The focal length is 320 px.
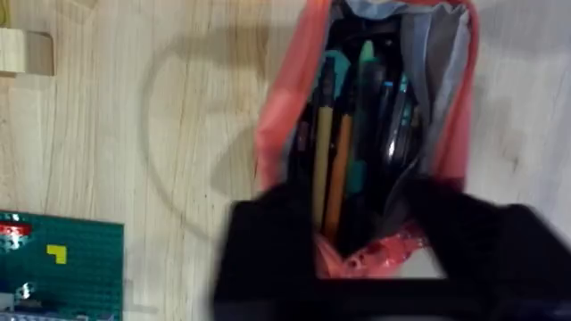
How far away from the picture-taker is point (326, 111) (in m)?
0.225

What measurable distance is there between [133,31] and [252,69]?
0.099m

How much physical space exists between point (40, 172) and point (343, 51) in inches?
10.70

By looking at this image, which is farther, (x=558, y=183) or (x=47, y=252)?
(x=47, y=252)

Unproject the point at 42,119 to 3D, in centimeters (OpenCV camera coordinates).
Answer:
(-20.2, -3.7, 27.3)

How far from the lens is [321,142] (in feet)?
0.753

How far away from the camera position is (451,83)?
17.8 cm

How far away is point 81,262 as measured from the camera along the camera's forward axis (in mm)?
291

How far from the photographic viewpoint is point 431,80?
0.200m

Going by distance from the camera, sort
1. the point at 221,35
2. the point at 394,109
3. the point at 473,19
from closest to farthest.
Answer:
the point at 473,19 < the point at 394,109 < the point at 221,35

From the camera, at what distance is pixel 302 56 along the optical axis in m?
0.185

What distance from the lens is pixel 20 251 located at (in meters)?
0.290

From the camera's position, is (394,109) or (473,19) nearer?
(473,19)

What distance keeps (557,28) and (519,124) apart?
74 mm

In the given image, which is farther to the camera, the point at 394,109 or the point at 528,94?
the point at 528,94

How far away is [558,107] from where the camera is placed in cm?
25.7

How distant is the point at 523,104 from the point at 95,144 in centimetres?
35.1

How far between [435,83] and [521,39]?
0.385 feet

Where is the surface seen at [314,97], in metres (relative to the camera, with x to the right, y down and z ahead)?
(0.022, -0.047, 0.229)

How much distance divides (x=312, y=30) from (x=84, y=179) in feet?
0.757

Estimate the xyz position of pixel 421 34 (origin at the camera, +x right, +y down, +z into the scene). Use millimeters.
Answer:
(86, -80, 201)

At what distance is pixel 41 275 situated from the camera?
29.3 centimetres

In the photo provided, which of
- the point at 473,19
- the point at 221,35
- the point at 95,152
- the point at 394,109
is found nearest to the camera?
the point at 473,19
